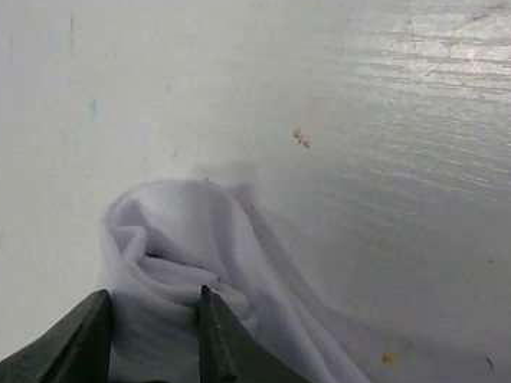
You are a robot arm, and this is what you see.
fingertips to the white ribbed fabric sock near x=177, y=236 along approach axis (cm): 2
